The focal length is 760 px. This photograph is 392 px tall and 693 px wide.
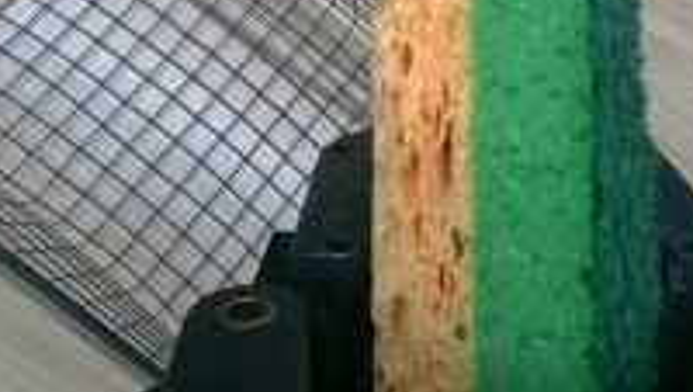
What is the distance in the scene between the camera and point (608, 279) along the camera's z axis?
61 millimetres

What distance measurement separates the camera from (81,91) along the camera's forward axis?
316 mm

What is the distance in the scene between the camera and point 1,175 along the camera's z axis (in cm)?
30.8

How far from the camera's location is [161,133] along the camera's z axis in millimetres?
316

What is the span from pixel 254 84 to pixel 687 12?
21.2 centimetres

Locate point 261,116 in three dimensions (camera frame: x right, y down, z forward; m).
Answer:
(-0.035, -0.034, 0.321)

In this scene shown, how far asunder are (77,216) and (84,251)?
0.014m

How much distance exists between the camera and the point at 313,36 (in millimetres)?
329

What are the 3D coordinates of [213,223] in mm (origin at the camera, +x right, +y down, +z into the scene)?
(-53, 11, 312)

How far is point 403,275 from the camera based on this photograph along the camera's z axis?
0.065 metres

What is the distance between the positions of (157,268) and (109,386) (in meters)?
0.047

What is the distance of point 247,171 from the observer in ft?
1.040

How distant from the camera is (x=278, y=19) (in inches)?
12.91

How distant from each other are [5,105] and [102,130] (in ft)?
0.127

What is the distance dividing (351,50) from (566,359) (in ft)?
0.914

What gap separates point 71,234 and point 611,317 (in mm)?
278

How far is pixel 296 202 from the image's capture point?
1.037 feet

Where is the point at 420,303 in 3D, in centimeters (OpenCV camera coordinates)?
(0.6, 0.9, 6.4)
